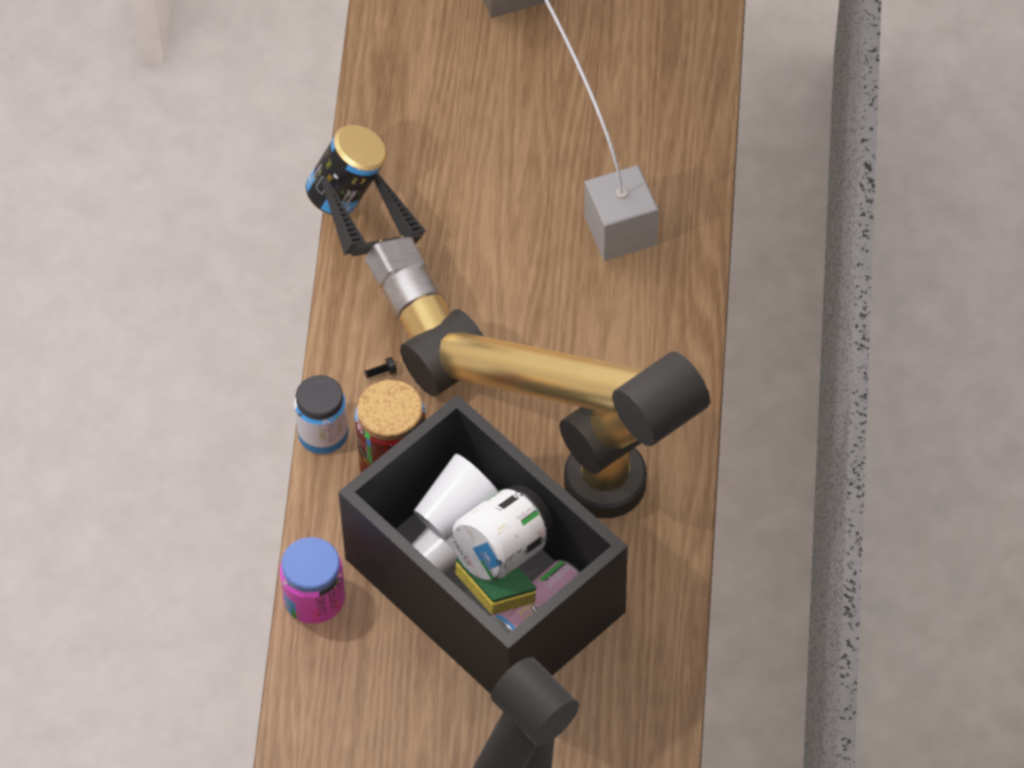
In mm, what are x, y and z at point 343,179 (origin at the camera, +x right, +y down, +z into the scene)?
(-219, -266, 5028)

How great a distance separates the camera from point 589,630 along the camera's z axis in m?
4.76

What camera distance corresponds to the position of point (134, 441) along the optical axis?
231.93 inches

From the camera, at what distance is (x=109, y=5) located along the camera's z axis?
632.7cm

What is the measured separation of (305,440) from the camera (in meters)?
4.92

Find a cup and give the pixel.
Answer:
(453, 496)

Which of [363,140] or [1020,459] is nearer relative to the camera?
[363,140]

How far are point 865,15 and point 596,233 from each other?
1.538 ft

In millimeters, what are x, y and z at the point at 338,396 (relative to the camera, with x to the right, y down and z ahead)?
(-219, 16, 4867)

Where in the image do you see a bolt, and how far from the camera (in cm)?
[382,368], 498.8 cm

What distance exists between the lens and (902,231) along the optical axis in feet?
19.93

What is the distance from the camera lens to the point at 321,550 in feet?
15.61

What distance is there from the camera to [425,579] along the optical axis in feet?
15.32

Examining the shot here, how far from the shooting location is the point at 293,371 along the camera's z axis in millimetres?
5953

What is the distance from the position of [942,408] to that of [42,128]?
1.51 metres

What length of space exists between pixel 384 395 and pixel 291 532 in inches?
8.73

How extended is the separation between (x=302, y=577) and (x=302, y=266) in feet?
4.54

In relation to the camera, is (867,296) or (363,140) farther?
(363,140)

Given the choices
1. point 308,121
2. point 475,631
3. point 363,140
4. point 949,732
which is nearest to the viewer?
point 475,631
